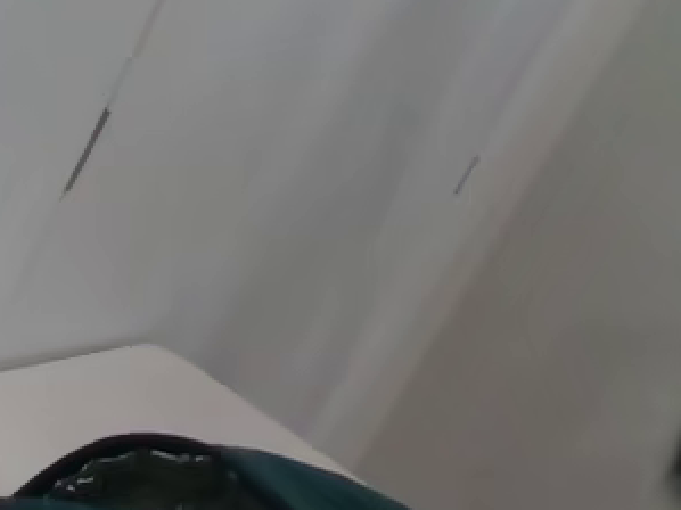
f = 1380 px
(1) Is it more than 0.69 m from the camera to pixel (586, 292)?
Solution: Yes
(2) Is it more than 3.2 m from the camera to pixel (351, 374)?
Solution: No
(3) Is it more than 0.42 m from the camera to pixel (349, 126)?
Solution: Yes
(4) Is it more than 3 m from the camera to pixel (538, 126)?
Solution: No
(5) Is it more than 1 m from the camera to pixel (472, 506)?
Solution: Yes
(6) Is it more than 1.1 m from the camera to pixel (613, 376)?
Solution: Yes
